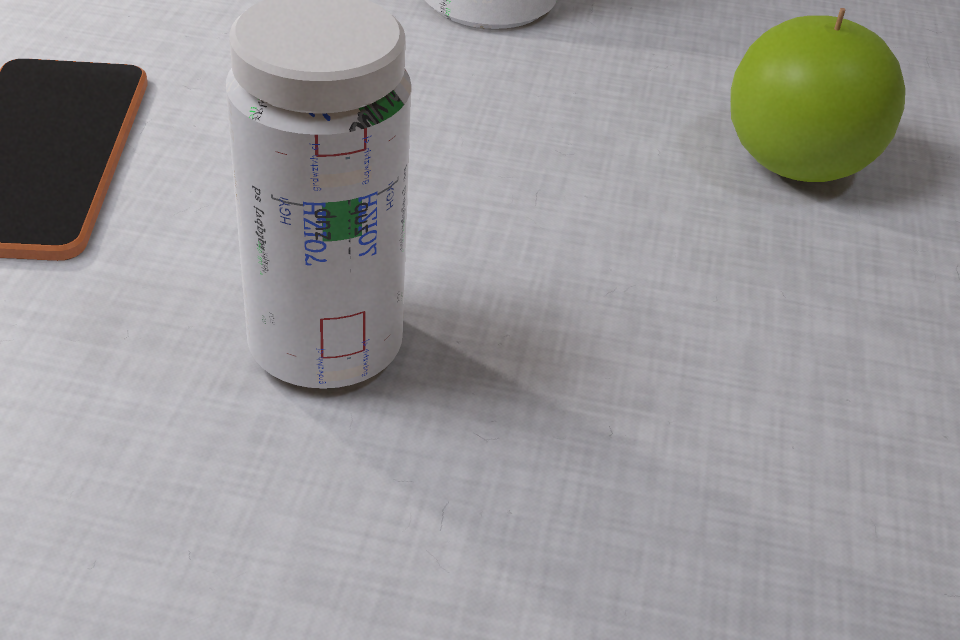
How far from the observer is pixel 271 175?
393 mm

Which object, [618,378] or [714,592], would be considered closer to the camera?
[714,592]

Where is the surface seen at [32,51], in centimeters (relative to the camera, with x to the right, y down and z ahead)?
(-23.7, -14.2, 63.2)

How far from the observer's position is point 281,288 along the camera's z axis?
42.6 cm

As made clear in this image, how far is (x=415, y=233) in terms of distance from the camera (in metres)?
0.540

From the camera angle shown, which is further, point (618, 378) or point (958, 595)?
point (618, 378)

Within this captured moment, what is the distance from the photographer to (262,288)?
432mm

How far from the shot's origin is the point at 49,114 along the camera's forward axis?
57.5 cm

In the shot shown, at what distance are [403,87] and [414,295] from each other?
0.129m

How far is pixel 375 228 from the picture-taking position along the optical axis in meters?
0.414

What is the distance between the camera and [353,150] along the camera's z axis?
1.269 ft

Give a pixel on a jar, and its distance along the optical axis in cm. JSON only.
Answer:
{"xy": [320, 185], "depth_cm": 39.2}

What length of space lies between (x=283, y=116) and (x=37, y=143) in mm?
229

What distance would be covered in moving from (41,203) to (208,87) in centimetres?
12.7

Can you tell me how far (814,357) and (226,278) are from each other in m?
0.250

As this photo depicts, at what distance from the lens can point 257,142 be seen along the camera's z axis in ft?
1.271

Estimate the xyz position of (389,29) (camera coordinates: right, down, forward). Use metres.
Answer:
(-0.030, -0.095, 0.391)

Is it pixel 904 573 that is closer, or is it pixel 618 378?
pixel 904 573
